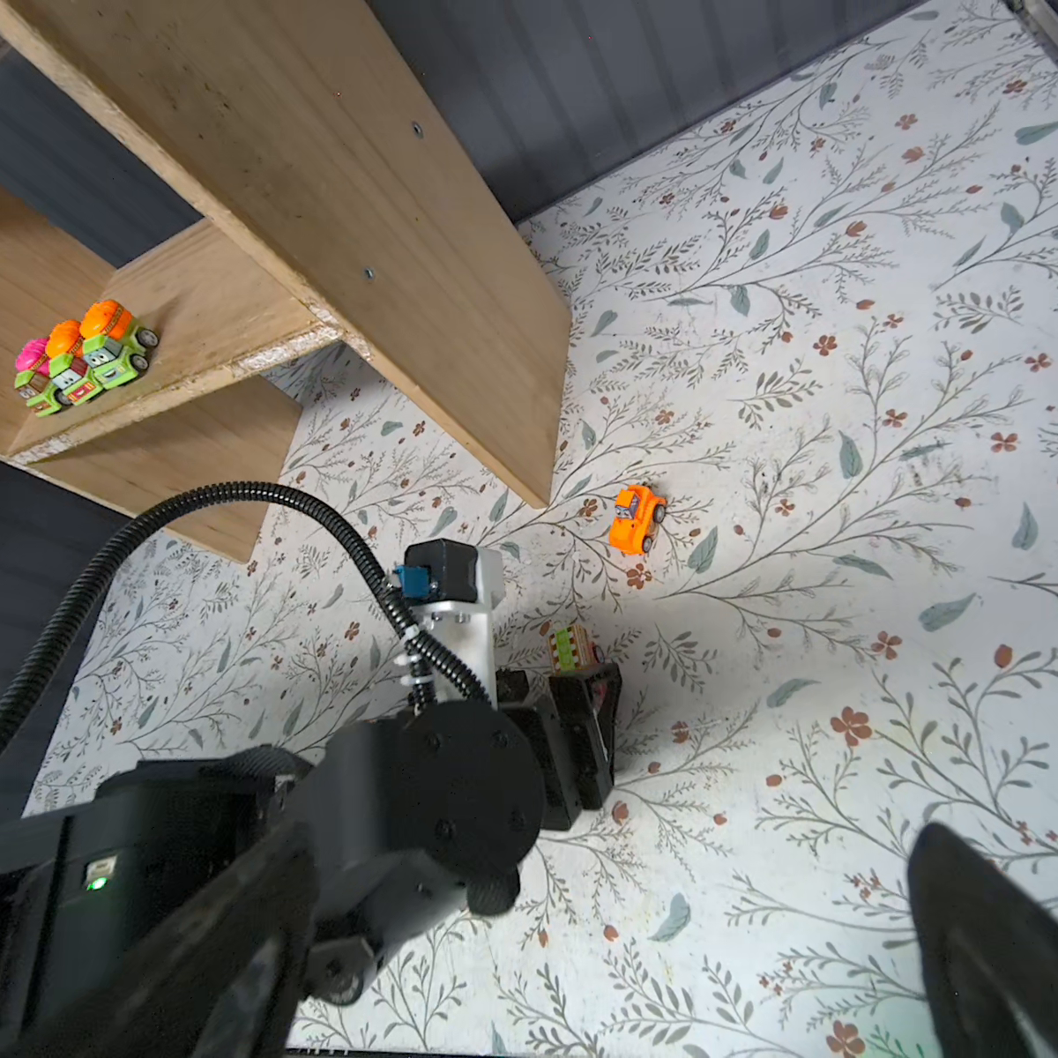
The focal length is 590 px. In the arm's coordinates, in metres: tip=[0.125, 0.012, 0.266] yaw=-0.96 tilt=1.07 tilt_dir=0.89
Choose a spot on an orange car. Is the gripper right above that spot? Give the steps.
Orange car: at (642, 509)
Going straight down, the gripper lands at: (844, 876)
Offset right in the picture ≈ -0.091 m
Offset up in the picture ≈ 0.212 m
Picture right, in the arm's axes = (cos(yaw), sin(yaw)) = (cos(-0.96), sin(-0.96)) = (0.574, -0.819)
Picture up, in the arm's axes = (-sin(yaw), cos(yaw)) = (0.819, 0.574)
Move = offset right * picture right + offset up * picture up = -0.091 * (0.574, -0.819) + 0.212 * (0.819, 0.574) = (0.121, 0.196) m
Goal = tip + move = (0.125, 0.012) + (0.121, 0.196) = (0.246, 0.208) m
Length of the move = sqrt(0.121^2 + 0.196^2) = 0.230 m
Lined up (within 0.02 m)? 0.230 >= 0.02, so no
